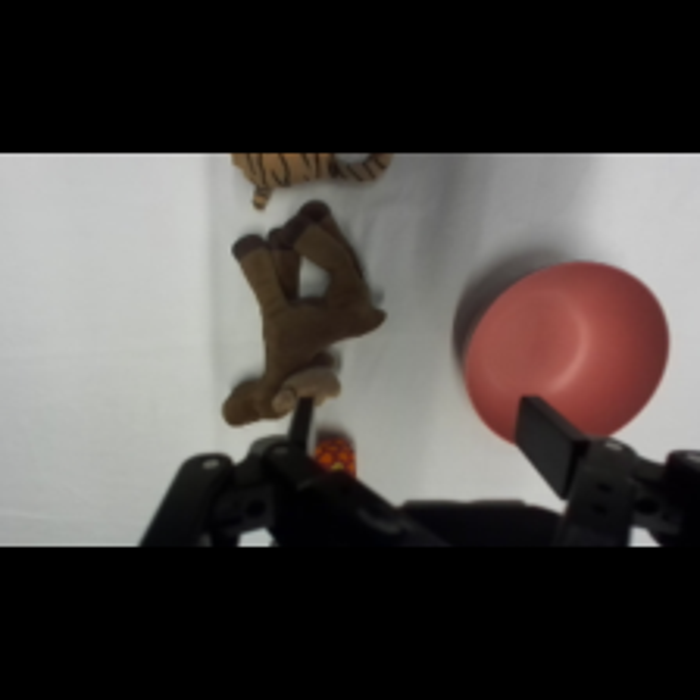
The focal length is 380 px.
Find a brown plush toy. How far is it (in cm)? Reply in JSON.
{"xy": [298, 332], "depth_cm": 33.8}
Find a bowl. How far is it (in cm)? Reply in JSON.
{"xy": [585, 339], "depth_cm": 37.9}
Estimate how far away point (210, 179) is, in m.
0.35
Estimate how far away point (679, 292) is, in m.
0.37
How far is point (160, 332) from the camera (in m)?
0.39
